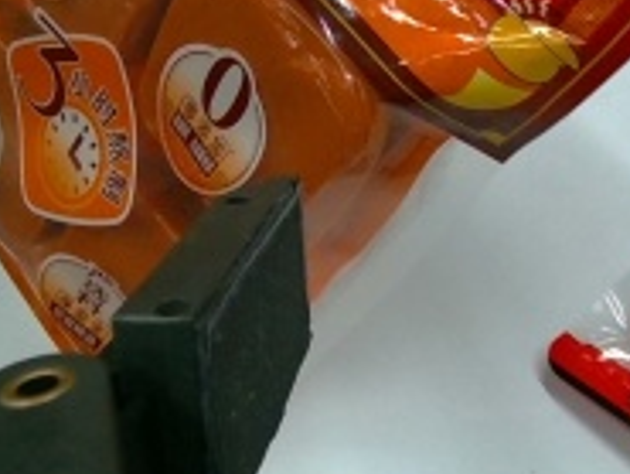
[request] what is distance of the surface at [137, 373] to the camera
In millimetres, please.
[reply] Around 72 millimetres.
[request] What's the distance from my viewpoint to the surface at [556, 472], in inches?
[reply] It's about 8.8 inches away.
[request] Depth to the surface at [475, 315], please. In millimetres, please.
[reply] I'd estimate 271 millimetres.
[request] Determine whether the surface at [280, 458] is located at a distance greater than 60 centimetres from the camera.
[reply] No.
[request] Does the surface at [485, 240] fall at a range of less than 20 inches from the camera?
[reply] Yes.
